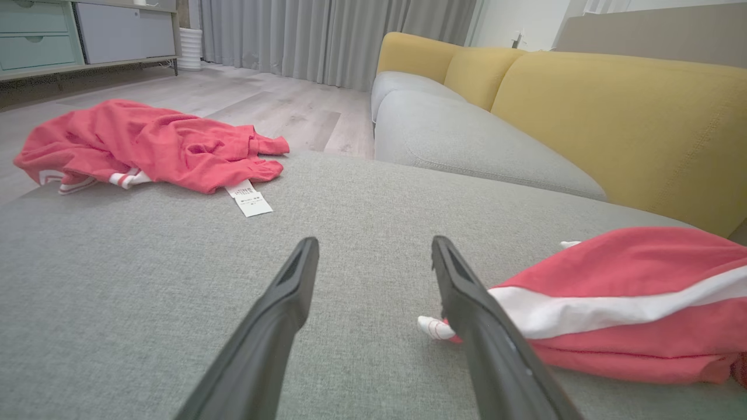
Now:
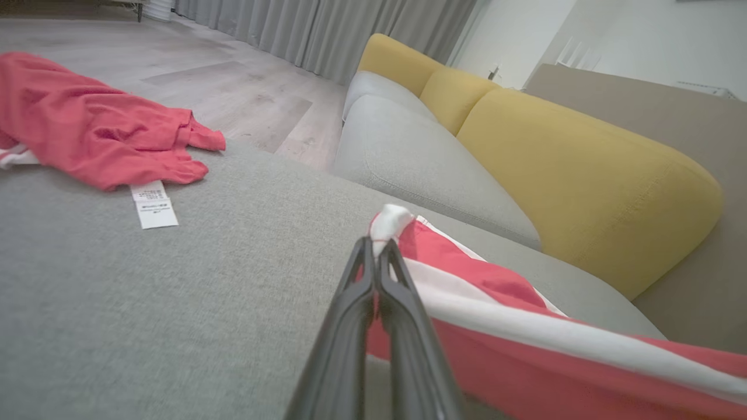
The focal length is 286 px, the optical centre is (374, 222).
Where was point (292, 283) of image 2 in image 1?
[379, 245]
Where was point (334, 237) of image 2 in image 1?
[404, 205]
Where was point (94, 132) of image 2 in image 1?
[188, 149]
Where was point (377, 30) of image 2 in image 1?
[389, 30]
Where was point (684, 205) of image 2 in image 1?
out of view
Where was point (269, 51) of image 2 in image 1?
[292, 76]
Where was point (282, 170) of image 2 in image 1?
[340, 161]
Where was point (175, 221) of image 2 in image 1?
[269, 209]
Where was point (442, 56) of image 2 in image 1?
[458, 40]
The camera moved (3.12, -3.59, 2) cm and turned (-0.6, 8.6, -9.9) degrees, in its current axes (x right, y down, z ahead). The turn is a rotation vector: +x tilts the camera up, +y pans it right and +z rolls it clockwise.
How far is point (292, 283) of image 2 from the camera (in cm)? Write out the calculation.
Same point in image 1: (379, 245)
Lens distortion: small
Without the rotation = (379, 245) rotated by (0.6, -8.6, 9.9) degrees = (332, 239)
Shift in y = 239 - 283 = -44 px
Pixels from centre = 239 - 222 = 17 px
Depth = (focal length * move down - pixels from centre * move ahead) / shift = (286 * (-3.59) - 17 * 2) / (-44) = (-1026.74 - 34) / (-44) = -1060.74 / (-44) = 24.1 cm
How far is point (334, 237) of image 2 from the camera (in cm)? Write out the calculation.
Same point in image 1: (404, 205)
Lens distortion: small
Without the rotation = (404, 205) rotated by (0.6, -8.6, 9.9) degrees = (364, 204)
Shift in y = 204 - 237 = -33 px
Pixels from centre = 204 - 222 = -18 px
Depth = (focal length * move down - pixels from centre * move ahead) / shift = (286 * (-3.59) - (-18) * 2) / (-33) = (-1026.74 - (-36)) / (-33) = -990.74 / (-33) = 30.0 cm
